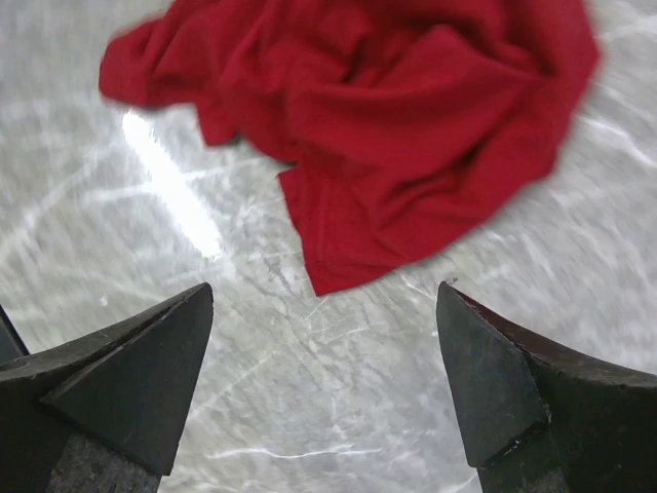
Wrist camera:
Where's the cloth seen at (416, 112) relative to the claw, left or right?
=> right
I want to know how far the cloth is from the camera. (in cm) Number only.
=> 25.1
